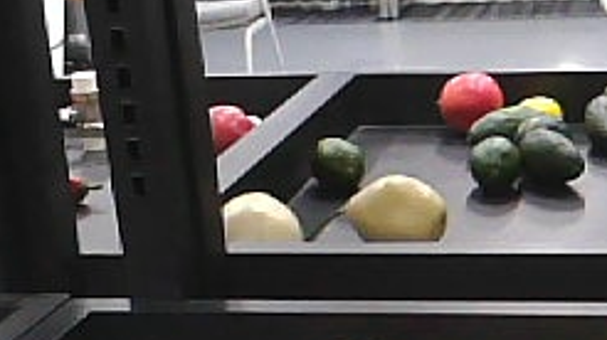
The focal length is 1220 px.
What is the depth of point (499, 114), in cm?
141.0
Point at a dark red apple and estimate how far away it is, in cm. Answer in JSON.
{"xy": [472, 97], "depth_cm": 149.1}
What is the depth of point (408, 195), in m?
1.06
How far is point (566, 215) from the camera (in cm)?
121.1
